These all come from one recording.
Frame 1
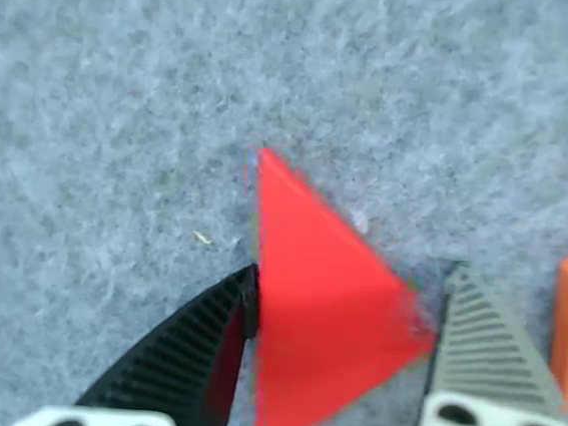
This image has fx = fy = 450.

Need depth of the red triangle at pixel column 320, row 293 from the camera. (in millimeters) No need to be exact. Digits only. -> 127
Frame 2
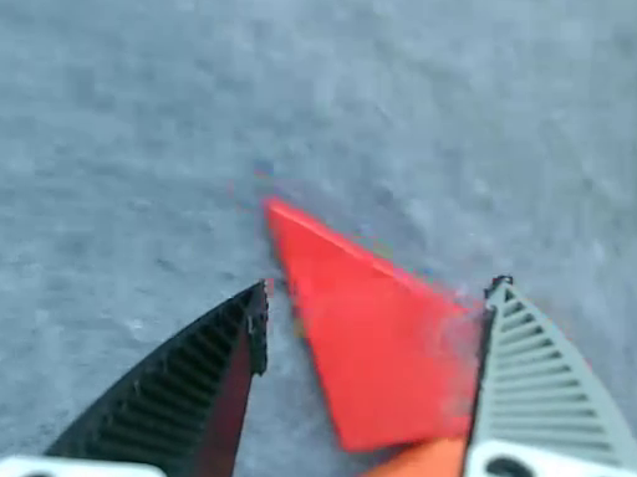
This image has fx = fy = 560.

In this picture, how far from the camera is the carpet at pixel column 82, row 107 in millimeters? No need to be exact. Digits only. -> 143
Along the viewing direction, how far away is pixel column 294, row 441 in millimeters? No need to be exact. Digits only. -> 156
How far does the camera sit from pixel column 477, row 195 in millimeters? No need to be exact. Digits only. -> 142
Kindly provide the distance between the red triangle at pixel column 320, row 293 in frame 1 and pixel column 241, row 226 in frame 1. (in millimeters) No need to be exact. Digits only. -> 31
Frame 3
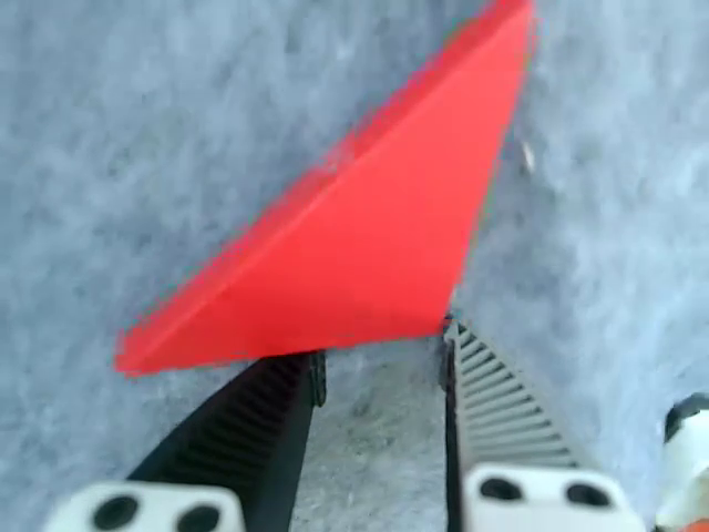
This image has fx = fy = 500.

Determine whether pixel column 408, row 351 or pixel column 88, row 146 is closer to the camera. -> pixel column 88, row 146
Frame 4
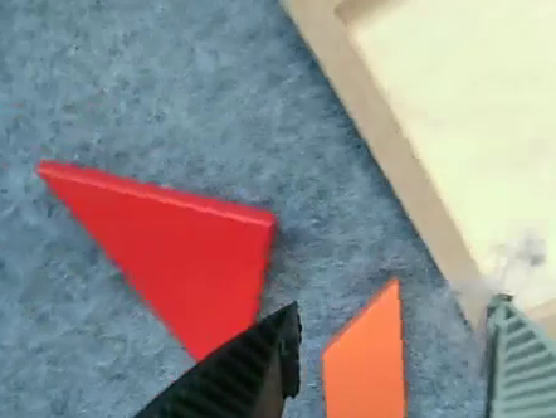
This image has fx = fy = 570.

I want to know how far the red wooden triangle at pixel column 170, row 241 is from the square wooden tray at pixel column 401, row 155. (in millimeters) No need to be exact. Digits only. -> 71
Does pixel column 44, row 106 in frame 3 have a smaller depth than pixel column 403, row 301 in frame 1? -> yep
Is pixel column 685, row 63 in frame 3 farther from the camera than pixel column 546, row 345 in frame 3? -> nope
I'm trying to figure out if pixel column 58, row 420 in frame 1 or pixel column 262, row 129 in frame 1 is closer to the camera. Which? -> pixel column 58, row 420 in frame 1
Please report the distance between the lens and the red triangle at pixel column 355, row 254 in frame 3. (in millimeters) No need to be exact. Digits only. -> 108
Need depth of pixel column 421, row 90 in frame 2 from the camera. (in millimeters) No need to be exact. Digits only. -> 138
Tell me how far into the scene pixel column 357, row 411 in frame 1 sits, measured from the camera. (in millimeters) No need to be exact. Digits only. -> 149
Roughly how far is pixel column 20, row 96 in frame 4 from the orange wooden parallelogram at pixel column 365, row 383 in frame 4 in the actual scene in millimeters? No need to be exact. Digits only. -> 134
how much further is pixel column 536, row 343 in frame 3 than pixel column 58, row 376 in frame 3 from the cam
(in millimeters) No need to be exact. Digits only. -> 34
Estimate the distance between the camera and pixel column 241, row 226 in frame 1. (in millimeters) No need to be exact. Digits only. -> 136
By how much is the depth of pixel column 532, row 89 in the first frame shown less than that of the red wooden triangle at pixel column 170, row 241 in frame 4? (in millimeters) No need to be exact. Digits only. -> 48
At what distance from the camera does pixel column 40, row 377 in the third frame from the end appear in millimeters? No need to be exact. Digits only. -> 158
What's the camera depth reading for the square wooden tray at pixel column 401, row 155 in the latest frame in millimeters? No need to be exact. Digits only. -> 153
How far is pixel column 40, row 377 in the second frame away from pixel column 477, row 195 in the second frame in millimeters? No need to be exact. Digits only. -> 129
